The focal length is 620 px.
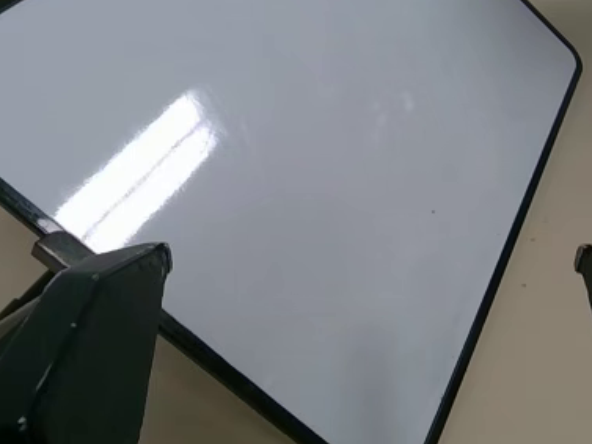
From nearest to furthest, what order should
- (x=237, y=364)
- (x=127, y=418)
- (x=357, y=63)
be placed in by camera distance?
1. (x=127, y=418)
2. (x=237, y=364)
3. (x=357, y=63)

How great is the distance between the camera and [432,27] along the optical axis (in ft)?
0.969

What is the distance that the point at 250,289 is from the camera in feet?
0.654

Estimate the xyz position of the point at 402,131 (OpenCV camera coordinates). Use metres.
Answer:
(0.045, -0.038, 0.259)

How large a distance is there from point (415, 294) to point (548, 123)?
141mm

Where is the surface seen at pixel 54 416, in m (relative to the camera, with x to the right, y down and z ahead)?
(-0.024, 0.020, 0.063)

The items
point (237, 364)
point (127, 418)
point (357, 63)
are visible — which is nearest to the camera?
point (127, 418)

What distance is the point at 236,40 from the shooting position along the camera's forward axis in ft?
0.772

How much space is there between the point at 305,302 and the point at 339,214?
38 mm

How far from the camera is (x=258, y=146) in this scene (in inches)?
8.72

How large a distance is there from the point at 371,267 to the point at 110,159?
97 millimetres

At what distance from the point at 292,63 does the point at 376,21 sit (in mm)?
57

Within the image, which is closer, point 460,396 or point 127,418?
point 127,418

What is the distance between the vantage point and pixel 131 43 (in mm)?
213

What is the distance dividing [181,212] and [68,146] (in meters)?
0.039

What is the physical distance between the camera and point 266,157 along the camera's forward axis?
221 millimetres

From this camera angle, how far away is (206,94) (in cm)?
21.9

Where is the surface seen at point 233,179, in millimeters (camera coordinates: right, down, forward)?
(-21, -14, 212)

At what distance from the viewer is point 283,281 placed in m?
0.206

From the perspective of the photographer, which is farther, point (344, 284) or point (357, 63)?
point (357, 63)

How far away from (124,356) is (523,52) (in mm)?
303

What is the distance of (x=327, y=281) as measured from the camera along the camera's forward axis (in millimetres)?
214

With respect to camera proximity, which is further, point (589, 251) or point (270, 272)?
point (270, 272)
